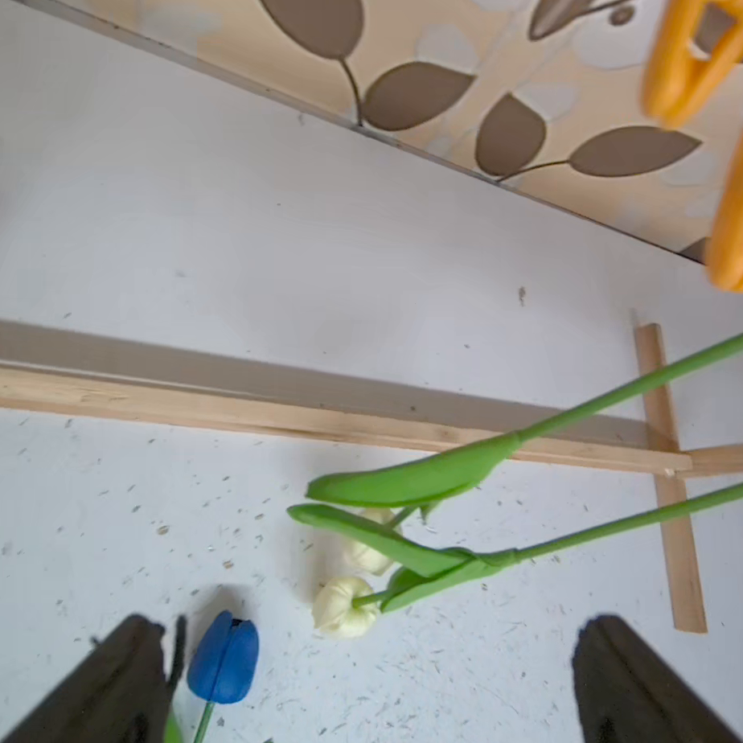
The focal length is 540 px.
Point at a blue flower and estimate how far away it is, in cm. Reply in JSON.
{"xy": [224, 658], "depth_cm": 29.9}
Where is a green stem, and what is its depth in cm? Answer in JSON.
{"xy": [203, 726], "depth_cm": 30.4}
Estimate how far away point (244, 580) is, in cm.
34.1
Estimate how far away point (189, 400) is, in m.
0.320
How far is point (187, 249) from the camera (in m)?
0.385
